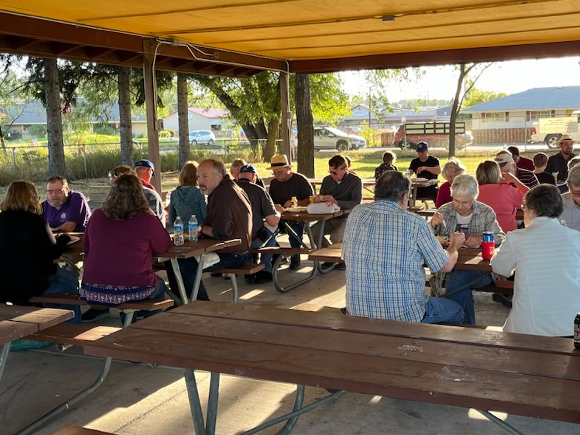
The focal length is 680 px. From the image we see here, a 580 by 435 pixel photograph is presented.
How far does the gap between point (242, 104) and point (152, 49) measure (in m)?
11.5

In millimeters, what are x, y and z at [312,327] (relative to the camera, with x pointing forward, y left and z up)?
(3007, -101, -484)

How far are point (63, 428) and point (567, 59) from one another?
11.2m

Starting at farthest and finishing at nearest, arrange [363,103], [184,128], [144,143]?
1. [363,103]
2. [144,143]
3. [184,128]

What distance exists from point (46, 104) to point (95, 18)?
24.8 feet

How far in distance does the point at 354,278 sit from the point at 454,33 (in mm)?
6019

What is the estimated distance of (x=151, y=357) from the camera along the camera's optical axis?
277cm

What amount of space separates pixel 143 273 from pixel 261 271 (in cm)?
273

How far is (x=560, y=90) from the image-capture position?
5050cm

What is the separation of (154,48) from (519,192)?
5373 mm

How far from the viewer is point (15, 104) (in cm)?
3022

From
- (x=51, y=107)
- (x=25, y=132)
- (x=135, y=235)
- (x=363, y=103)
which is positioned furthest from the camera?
(x=25, y=132)

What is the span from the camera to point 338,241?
8118 mm

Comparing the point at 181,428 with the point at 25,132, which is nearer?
the point at 181,428

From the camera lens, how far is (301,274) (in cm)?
736

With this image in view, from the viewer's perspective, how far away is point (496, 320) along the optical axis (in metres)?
5.28

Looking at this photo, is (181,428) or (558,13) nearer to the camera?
(181,428)

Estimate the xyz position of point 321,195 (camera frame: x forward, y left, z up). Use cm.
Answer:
(778, -36, 26)

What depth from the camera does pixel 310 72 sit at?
11.8 metres

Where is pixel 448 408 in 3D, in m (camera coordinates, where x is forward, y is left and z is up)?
(3.80, -0.90, -1.08)

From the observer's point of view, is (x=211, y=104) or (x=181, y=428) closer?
(x=181, y=428)

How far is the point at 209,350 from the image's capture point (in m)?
2.78

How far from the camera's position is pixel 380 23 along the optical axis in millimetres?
7877
